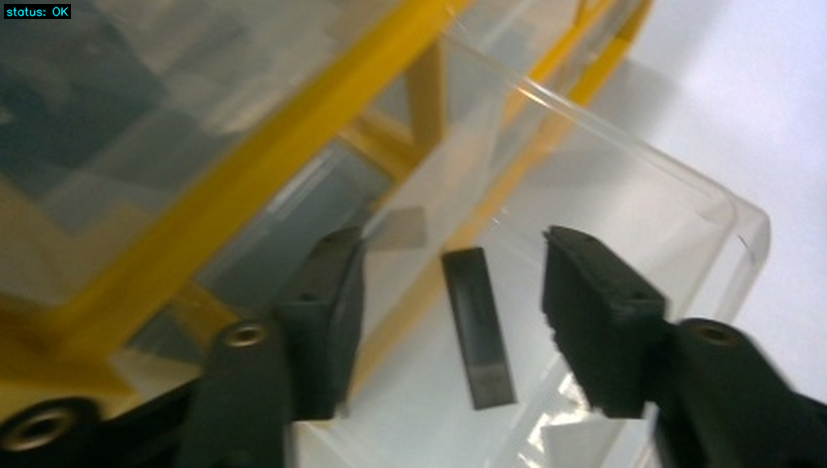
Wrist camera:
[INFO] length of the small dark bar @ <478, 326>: 59 millimetres
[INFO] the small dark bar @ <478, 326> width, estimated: 15 millimetres
